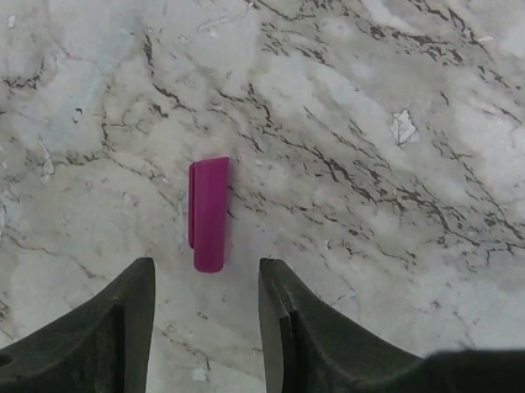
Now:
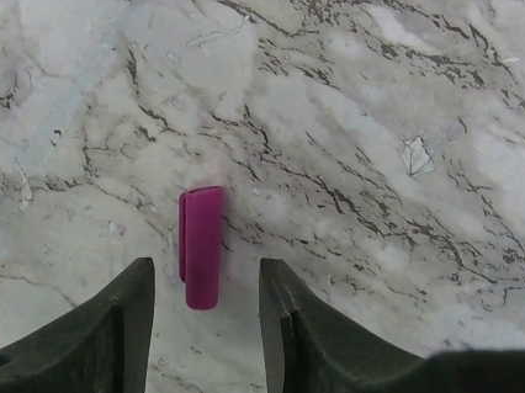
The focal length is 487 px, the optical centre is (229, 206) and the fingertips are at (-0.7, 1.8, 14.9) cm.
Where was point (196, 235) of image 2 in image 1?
[203, 205]
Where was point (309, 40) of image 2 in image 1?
[307, 23]
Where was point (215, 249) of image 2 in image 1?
[221, 217]
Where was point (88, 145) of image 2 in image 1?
[106, 122]
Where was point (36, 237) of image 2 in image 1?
[56, 209]
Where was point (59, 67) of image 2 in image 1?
[82, 50]
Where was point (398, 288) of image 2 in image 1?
[390, 252]
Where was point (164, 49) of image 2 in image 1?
[177, 33]
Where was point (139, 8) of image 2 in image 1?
out of view
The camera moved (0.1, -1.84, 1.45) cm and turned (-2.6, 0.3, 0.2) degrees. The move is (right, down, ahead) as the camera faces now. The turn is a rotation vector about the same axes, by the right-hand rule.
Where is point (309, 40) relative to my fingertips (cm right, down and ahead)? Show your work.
Match in image 1: (307, 23)
Lens distortion: small
Without the rotation = (307, 23) rotated by (2.6, -0.3, -0.2) degrees = (305, -3)
Shift in y = -3 − 40 = -43 px
Pixels from centre = -3 − 206 = -209 px
Depth = (focal length × move down − pixels from centre × move ahead) / shift = (487 × (-1.84) − (-209) × 1.45) / (-43) = (-896.08 − (-303.05)) / (-43) = -593.03 / (-43) = 13.8 cm
Right of the camera = (x − centre x) × depth / focal length = (309 − 229) × 13.8 / 487 = 2.3 cm
Down from the camera = (y − centre y) × depth / focal length = (40 − 206) × 13.8 / 487 = -4.7 cm
Offset = (right, down, depth) − fingertips = (2.3, -4.7, 13.8) − (-0.7, 1.8, 14.9) = (3.0, -6.5, -1.1) cm
Is that point where the fingertips would close? no
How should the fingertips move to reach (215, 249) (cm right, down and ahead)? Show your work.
Match in image 1: (221, 217)
Lens distortion: small
Without the rotation = (221, 217) rotated by (2.6, -0.3, -0.2) degrees = (218, 195)
Shift in y = 195 − 249 = -54 px
Pixels from centre = 195 − 206 = -11 px
Depth = (focal length × move down − pixels from centre × move ahead) / shift = (487 × (-1.84) − (-11) × 1.45) / (-54) = (-896.08 − (-15.95)) / (-54) = -880.13 / (-54) = 16.3 cm
Right of the camera = (x − centre x) × depth / focal length = (215 − 229) × 16.3 / 487 = -0.5 cm
Down from the camera = (y − centre y) × depth / focal length = (249 − 206) × 16.3 / 487 = 1.4 cm
Offset = (right, down, depth) − fingertips = (-0.5, 1.4, 16.3) − (-0.7, 1.8, 14.9) = (0.2, -0.4, 1.4) cm
Is that point where the fingertips would close? maybe
